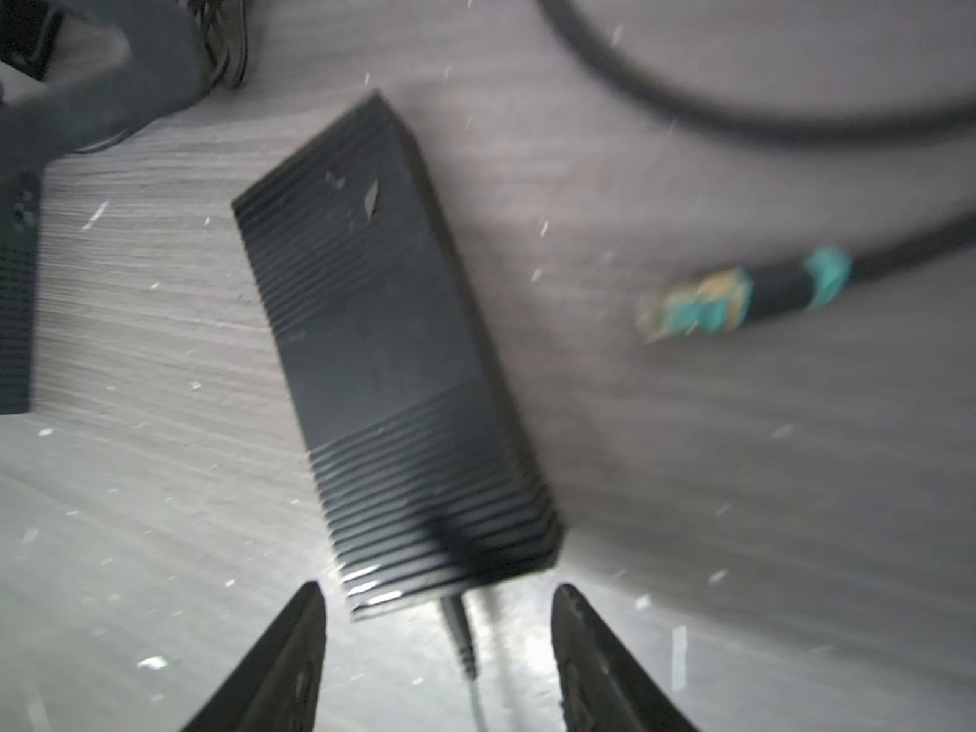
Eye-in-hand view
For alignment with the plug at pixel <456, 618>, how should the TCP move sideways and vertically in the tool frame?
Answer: 0.3 inches right, 1.5 inches down
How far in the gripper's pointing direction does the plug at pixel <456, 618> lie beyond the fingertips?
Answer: 0.9 inches
